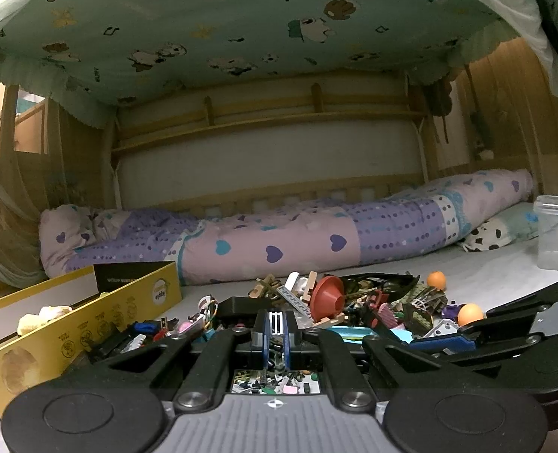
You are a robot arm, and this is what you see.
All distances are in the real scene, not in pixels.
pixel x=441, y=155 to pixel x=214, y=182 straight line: 137.2 centimetres.
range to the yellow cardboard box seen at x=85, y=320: 34.5 centimetres.
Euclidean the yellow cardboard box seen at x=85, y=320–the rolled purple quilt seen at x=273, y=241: 49.0 centimetres.
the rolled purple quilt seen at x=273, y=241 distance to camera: 72.5 centimetres.
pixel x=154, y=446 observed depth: 3.8 centimetres.
